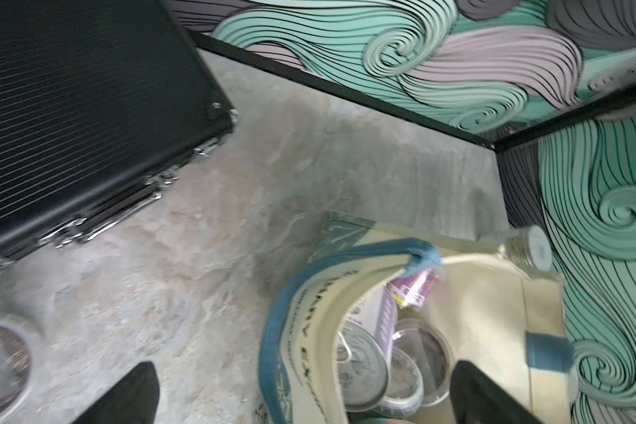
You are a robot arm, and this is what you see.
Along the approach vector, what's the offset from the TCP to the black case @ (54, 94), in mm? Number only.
200
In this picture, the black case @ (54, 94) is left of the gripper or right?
left
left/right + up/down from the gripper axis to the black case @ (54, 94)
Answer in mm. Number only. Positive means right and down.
[-210, -52]
